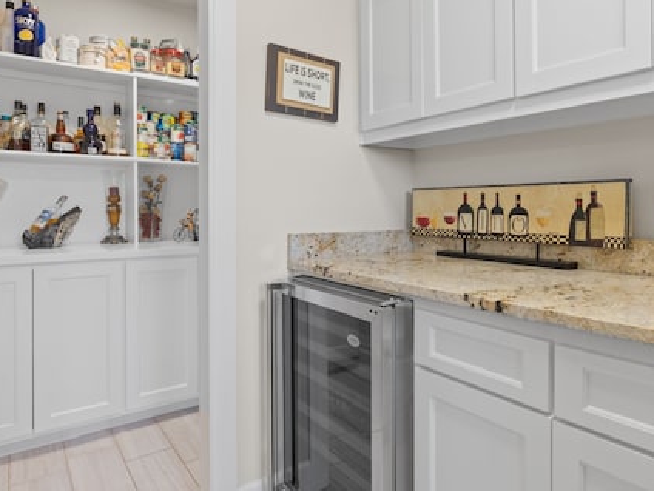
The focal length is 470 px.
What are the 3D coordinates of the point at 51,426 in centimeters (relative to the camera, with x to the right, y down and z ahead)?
(-128, 85, 243)

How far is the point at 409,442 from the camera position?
4.11 ft

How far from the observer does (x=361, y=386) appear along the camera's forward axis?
1.35 m

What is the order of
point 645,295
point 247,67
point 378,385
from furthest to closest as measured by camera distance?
point 247,67
point 378,385
point 645,295

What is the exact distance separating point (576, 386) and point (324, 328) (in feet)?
2.66

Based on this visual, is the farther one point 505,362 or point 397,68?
point 397,68

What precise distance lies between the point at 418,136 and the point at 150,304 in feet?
5.62

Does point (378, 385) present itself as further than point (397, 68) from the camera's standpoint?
No

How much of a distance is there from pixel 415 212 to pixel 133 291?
5.04ft

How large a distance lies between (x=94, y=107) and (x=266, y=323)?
182cm

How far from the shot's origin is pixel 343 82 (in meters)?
1.86

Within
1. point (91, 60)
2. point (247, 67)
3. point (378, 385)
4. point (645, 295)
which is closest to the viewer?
point (645, 295)

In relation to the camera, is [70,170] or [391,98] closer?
[391,98]

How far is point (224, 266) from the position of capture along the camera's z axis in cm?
163

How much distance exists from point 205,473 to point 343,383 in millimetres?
635

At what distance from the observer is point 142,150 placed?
8.88ft

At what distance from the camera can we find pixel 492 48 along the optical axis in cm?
133

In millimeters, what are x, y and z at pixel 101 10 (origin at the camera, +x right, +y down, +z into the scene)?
(-1288, -1367, 2830)

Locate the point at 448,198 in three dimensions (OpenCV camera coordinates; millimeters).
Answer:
(499, -193, 1843)

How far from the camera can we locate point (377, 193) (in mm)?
1988

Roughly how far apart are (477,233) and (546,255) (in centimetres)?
27

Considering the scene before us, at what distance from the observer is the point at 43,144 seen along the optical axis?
2.55 m

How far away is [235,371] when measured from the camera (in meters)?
1.69
